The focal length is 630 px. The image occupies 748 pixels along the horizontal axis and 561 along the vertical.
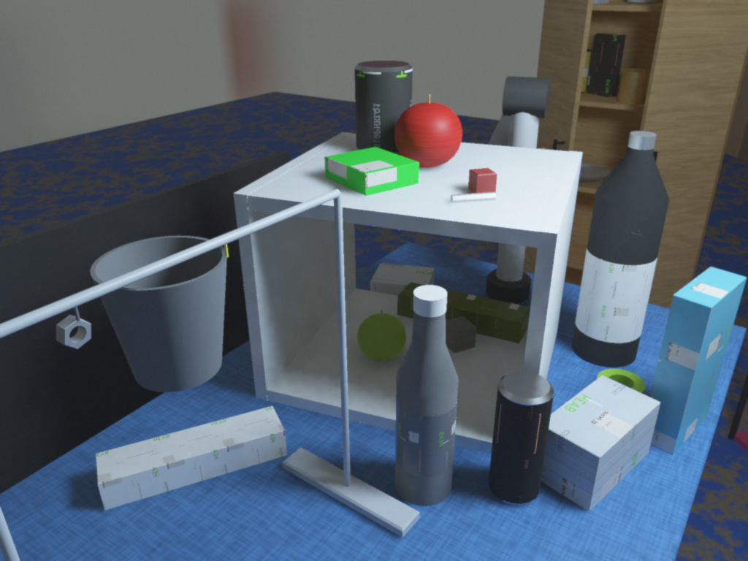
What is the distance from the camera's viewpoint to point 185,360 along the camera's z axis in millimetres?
429

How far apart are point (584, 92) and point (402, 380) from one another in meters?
1.77

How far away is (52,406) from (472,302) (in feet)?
2.33

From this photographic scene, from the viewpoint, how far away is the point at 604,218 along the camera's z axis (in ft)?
2.60

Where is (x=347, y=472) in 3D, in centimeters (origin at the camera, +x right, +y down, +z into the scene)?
(-2.7, 19.6, 64.6)

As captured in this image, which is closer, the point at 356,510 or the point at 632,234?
the point at 356,510

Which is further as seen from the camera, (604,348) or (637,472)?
(604,348)

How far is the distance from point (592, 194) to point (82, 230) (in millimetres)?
1764

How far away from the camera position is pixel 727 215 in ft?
11.13

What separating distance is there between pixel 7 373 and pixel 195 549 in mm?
548

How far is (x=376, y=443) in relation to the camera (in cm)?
73.3

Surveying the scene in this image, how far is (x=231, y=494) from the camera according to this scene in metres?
0.66

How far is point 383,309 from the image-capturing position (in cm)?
98.5

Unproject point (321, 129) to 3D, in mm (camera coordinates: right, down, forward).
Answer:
(-435, -1256, 5256)

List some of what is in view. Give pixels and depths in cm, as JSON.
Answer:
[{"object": "bottle", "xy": [621, 257], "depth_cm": 79.6}, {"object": "cube", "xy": [482, 180], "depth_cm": 67.3}]

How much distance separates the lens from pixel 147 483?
652 mm

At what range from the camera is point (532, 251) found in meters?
2.14

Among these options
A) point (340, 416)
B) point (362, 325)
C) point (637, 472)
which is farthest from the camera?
point (362, 325)
